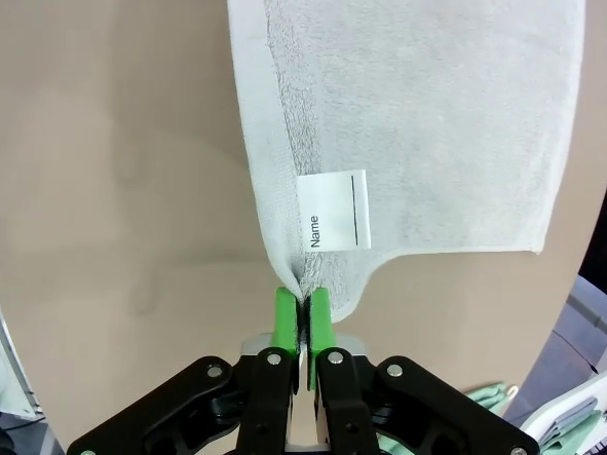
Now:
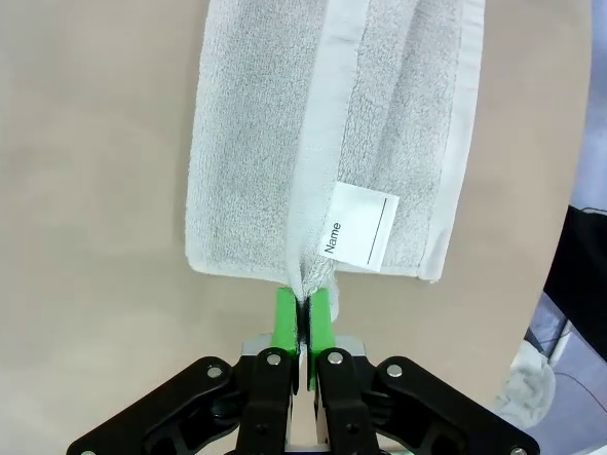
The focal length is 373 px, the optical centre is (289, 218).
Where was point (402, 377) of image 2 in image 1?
on the gripper
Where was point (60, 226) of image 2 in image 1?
hidden
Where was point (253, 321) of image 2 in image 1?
[430, 297]
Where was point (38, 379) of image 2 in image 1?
hidden
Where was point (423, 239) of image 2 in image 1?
[536, 223]
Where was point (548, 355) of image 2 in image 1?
hidden
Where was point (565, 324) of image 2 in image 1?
hidden
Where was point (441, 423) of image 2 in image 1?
on the gripper
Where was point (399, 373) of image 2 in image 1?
on the gripper
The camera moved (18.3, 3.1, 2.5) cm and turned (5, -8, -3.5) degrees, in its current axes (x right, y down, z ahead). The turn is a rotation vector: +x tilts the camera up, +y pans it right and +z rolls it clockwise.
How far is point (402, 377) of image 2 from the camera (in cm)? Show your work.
In image 1: it moves with the camera, so can't triangulate
Depth ≈ 9.4 cm
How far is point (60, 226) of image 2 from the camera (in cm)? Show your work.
In image 1: hidden, so can't triangulate
Depth ≈ 22.4 cm
